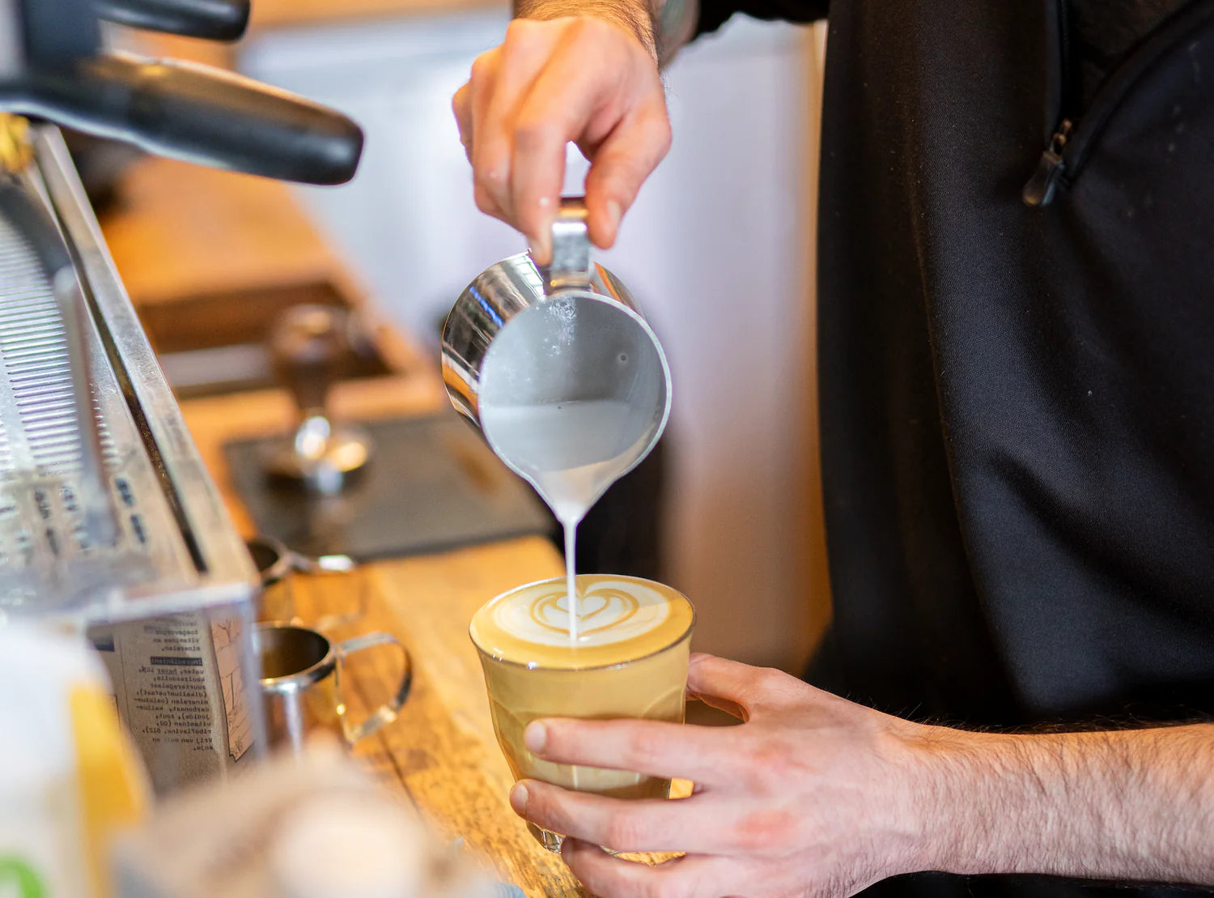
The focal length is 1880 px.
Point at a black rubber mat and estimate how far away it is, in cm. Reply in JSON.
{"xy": [396, 495], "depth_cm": 105.4}
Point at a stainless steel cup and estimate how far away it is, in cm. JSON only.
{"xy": [556, 340], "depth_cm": 70.1}
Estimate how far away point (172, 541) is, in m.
0.582
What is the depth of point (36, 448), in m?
0.645
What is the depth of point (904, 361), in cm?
85.4
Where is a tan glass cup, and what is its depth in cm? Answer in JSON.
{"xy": [584, 671], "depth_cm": 67.1}
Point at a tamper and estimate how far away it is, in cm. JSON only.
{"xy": [308, 385], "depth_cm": 107.3}
